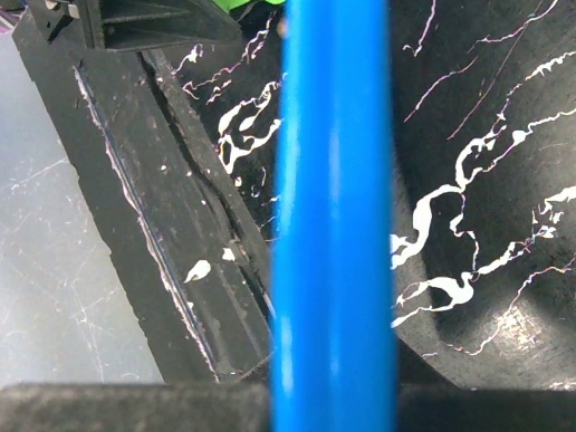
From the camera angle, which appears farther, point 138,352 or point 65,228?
point 65,228

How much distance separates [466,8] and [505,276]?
0.152 metres

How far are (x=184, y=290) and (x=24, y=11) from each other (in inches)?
13.70

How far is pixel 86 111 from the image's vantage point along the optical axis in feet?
1.536

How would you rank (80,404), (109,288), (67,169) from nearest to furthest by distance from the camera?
(80,404)
(109,288)
(67,169)

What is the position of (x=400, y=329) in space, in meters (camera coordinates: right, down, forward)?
(0.069, 0.070, 0.287)

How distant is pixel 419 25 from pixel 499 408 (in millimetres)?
288

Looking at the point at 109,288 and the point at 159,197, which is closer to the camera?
the point at 159,197

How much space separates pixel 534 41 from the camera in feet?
0.802

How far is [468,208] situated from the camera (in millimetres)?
264

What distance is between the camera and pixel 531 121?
9.63 inches

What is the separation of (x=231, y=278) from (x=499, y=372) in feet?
0.662

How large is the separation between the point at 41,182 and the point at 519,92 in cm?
44.9

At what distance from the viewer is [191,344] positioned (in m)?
0.390

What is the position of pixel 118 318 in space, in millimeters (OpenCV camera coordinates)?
(-146, 90, 440)

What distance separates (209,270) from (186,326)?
0.163 feet

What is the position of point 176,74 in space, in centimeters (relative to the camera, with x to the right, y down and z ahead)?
(-8.6, -11.2, 40.3)

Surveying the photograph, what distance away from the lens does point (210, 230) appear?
38.3cm

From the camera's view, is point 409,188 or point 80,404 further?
point 409,188

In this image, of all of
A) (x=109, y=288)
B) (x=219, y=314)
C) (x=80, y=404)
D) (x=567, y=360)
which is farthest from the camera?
(x=109, y=288)

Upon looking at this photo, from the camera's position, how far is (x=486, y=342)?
0.842ft

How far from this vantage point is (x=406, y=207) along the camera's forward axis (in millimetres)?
286

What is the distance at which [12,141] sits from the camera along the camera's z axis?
542 mm
